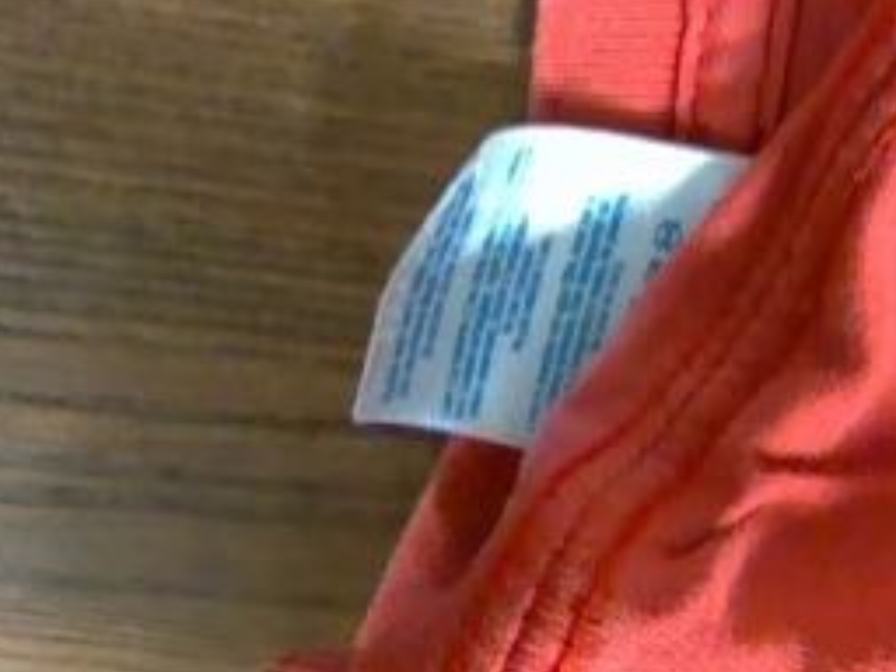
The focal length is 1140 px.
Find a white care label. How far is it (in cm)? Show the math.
Pixel: (565, 215)
Endpoints: (403, 421), (627, 138)
Size in pixels = √((627 − 403)² + (421 − 138)²) = 361 px
Physical size ≈ 3.6 cm
Distance from the camera = focal length × physical size ÷ size in pixels = 1140 × 3.6 ÷ 361 = 11.4 cm
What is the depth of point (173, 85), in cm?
11.3
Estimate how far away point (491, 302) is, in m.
0.116
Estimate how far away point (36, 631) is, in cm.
13.0
